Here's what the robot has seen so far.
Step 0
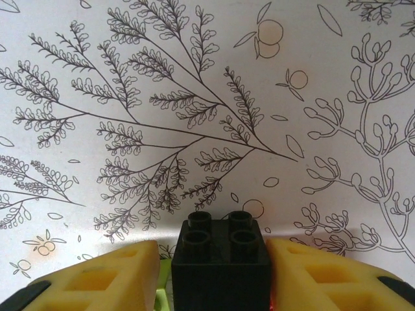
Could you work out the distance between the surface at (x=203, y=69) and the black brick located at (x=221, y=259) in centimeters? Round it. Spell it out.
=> Seven centimetres
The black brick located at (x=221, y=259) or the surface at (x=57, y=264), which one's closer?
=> The black brick located at (x=221, y=259)
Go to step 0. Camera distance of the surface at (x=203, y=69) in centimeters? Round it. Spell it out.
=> Ten centimetres
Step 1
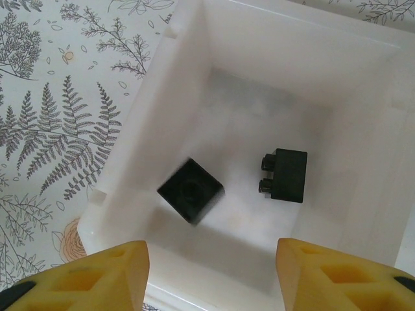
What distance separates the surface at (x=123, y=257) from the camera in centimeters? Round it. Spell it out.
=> Seven centimetres
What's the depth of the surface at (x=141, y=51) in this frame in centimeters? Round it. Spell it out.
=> Twenty-two centimetres
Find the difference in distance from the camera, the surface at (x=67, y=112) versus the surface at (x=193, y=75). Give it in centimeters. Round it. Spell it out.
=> Five centimetres
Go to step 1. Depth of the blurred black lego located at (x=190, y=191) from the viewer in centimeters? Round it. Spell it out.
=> Seventeen centimetres
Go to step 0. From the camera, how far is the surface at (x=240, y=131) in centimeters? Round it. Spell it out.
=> Ten centimetres
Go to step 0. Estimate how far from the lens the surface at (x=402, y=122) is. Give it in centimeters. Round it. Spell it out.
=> Ten centimetres
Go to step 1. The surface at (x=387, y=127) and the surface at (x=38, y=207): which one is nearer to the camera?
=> The surface at (x=387, y=127)
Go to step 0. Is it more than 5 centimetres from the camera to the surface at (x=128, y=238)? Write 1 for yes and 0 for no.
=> 1
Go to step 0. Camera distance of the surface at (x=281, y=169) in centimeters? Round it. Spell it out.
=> Ten centimetres
